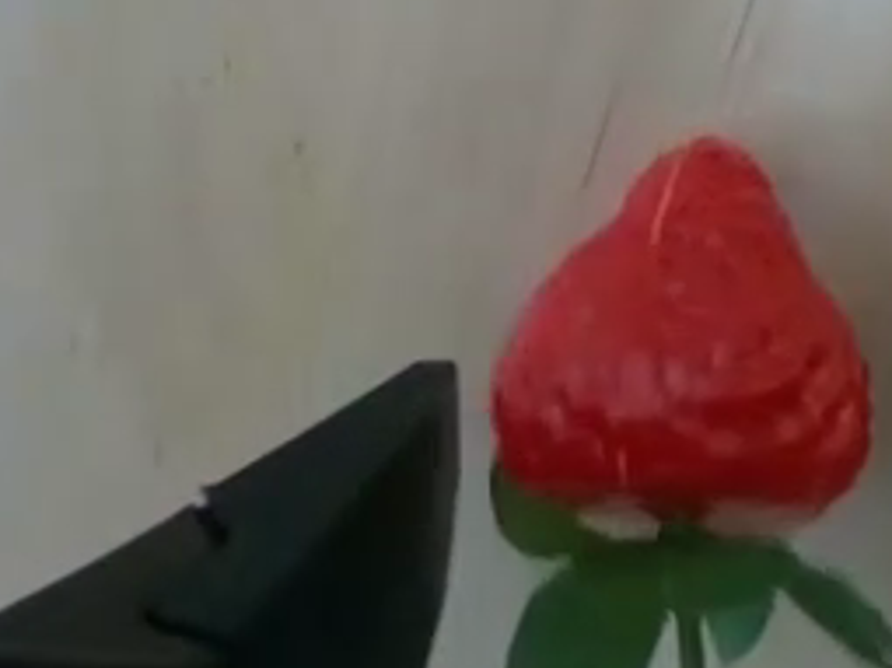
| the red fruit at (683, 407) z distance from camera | 3 inches |
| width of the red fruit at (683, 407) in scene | 1 inch |
